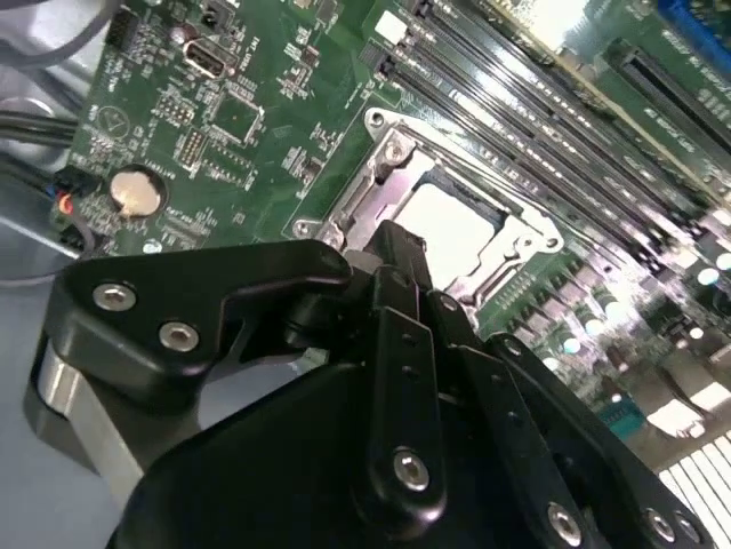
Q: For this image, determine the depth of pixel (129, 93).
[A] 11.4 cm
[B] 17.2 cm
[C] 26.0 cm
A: B
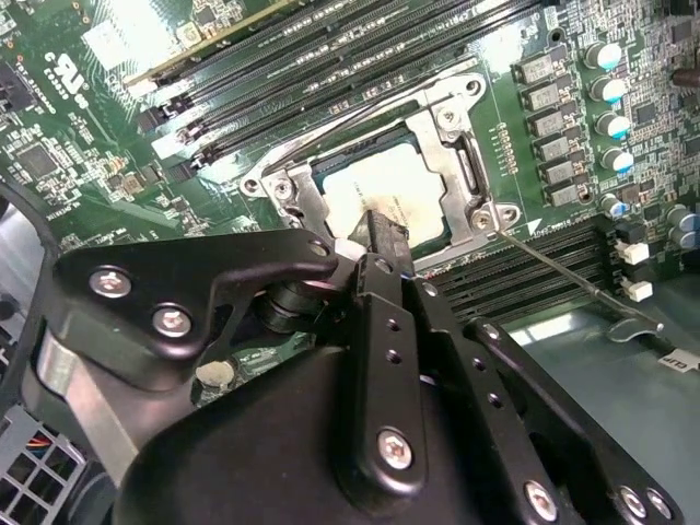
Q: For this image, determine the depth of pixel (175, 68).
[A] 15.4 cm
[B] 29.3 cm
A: A
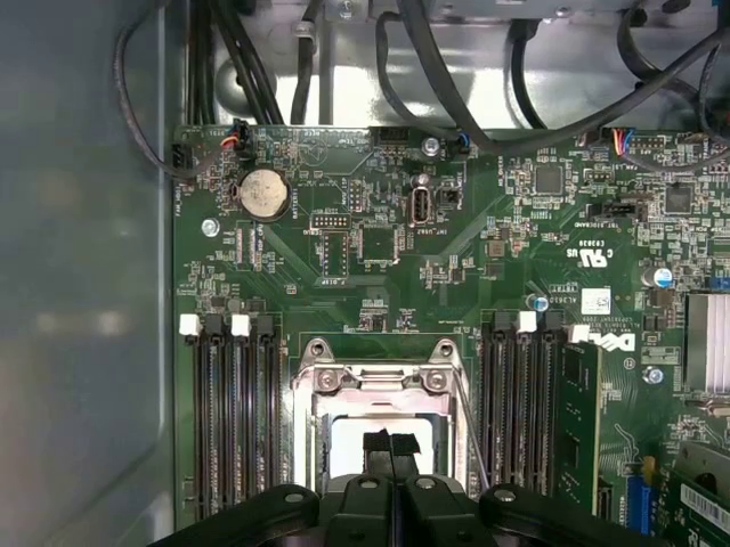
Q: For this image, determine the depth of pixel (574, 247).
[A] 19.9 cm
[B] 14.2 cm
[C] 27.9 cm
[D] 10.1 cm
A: A
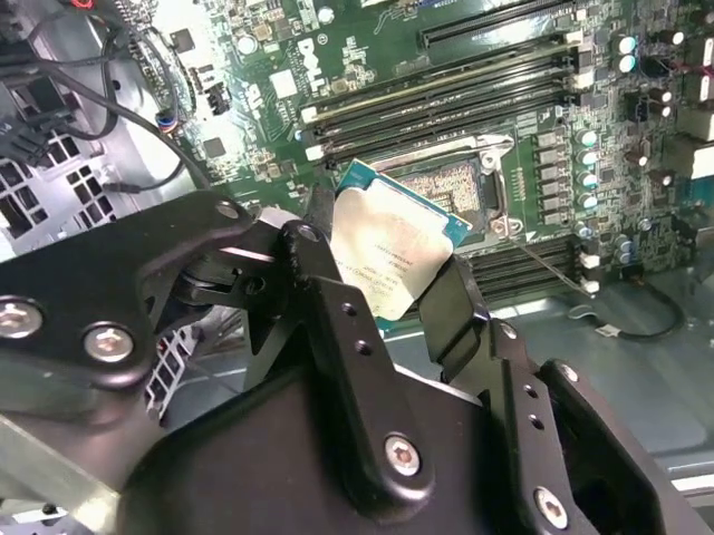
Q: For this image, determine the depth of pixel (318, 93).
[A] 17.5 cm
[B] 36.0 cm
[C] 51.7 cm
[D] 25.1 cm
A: D
